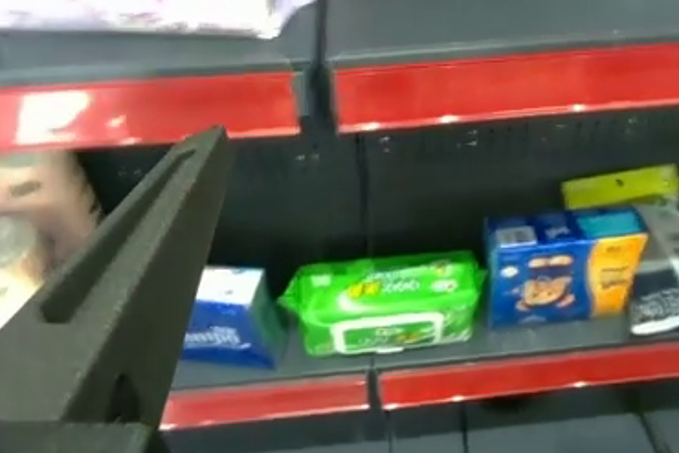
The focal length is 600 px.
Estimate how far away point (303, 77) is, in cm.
37.7
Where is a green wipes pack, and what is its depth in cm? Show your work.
Pixel: (384, 303)
Edge pixels: (291, 311), (482, 298)
Apparent size = √((482 − 291)² + (311 − 298)²) = 191 px
Actual size ≈ 19.9 cm
Depth = focal length × actual size ÷ apparent size = 600 × 19.9 ÷ 191 = 62.5 cm
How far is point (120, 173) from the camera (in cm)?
77.8
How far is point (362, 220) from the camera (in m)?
0.846
